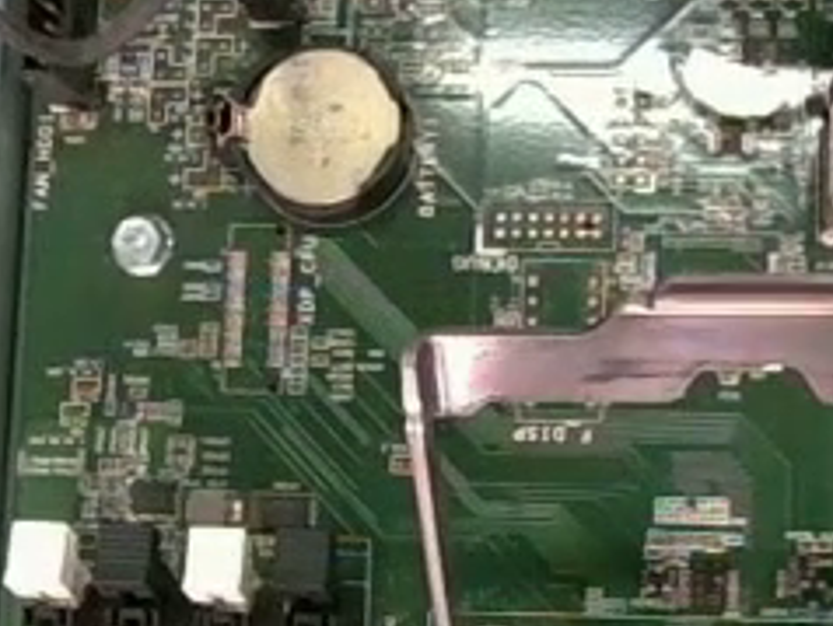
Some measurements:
**Question:** teleop here, will the round coin battery located at (x=327, y=127) fit between the pads at 0.04m open? Reply YES or NO.
**Answer:** YES

**Question:** Can you estimate how far the cpu cover located at (x=757, y=365) is from the round coin battery located at (x=327, y=127)?
**Answer:** 0.061m

